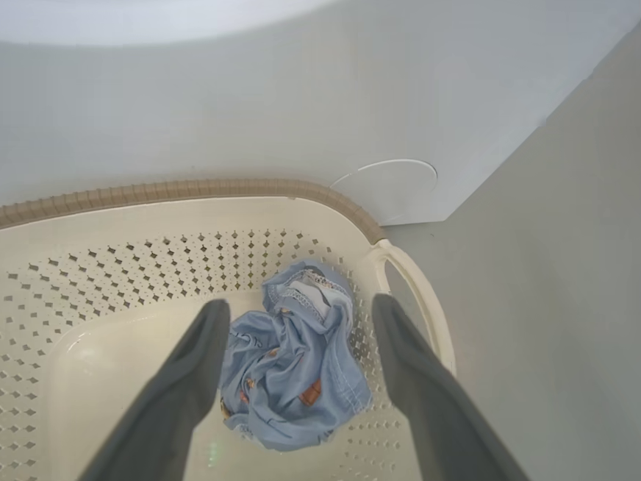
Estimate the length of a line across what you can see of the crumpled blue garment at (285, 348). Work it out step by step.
True span ≈ 11.5 cm
Edge pixels: (272, 276), (305, 447)
Span in the image = √((305 − 272)² + (447 − 276)²) = 174 px
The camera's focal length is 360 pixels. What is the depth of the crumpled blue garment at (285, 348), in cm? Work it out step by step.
Distance from the camera = focal length × true span / span in the image = 360 × 11.5 / 174 = 23.8 cm
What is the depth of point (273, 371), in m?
0.246
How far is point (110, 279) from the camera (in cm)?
27.9
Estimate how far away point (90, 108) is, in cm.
18.2
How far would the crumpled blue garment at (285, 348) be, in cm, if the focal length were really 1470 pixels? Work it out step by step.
Distance from the camera = focal length × true span / span in the image = 1470 × 11.5 / 174 = 97.2 cm
